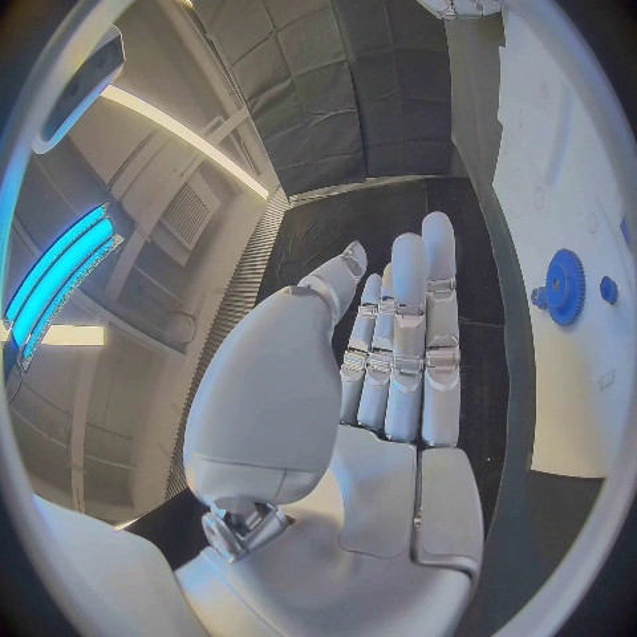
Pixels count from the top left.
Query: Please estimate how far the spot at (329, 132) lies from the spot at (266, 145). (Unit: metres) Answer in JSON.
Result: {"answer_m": 0.433}
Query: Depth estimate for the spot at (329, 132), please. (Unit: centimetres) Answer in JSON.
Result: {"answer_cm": 87.5}
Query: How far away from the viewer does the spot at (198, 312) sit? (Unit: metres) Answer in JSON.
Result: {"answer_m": 1.522}
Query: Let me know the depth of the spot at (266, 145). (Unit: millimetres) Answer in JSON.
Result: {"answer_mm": 966}
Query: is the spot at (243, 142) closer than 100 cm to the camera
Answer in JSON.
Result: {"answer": false}
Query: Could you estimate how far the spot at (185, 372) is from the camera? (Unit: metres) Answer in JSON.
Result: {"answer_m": 1.388}
